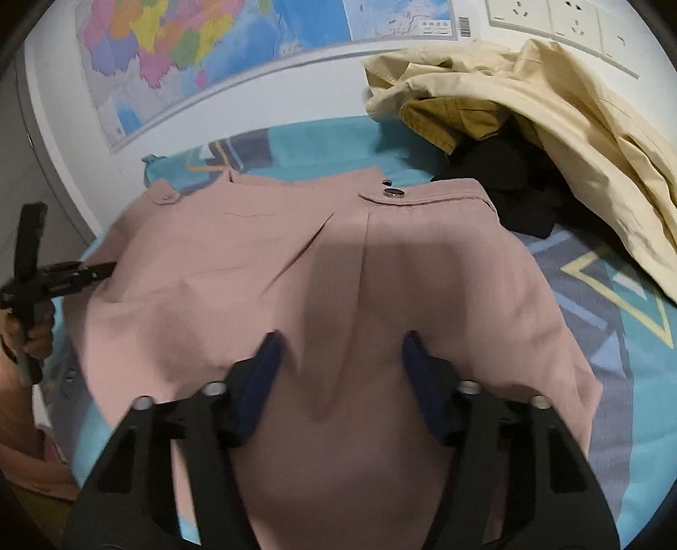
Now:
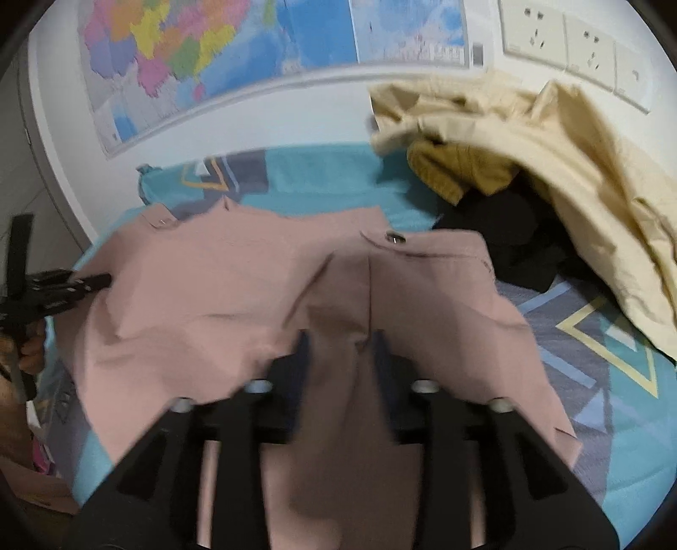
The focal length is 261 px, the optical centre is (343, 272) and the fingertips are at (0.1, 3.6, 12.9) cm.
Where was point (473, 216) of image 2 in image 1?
[467, 166]
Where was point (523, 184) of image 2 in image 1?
[513, 133]
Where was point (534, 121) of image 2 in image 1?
[517, 75]
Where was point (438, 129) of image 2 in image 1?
[426, 86]
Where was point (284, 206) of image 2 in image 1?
[287, 175]
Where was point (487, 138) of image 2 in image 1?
[471, 88]
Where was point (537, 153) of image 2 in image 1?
[522, 100]
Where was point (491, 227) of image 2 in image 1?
[486, 173]
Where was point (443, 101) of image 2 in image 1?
[431, 65]
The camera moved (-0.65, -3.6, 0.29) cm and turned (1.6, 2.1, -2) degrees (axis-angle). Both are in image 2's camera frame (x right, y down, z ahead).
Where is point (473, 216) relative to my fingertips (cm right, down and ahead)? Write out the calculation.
In image 1: (467, 166)
Lens distortion: too large to triangulate
Depth by eye ≈ 19.5 cm
Right of the camera ≈ 10.9 cm
Down from the camera ≈ -4.7 cm
From the fingertips = (right, down, depth) - fingertips = (10.9, -4.7, 19.5) - (0.1, 3.6, 12.9) = (10.8, -8.3, 6.6) cm
Between the fingers? no
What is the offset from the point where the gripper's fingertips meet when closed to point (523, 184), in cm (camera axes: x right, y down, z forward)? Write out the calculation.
In image 1: (513, 133)
Lens distortion: too large to triangulate
Depth by eye ≈ 15.6 cm
Right of the camera ≈ 13.8 cm
Down from the camera ≈ -6.7 cm
From the fingertips = (right, down, depth) - fingertips = (13.8, -6.7, 15.6) - (0.1, 3.6, 12.9) = (13.7, -10.3, 2.7) cm
Between the fingers? no
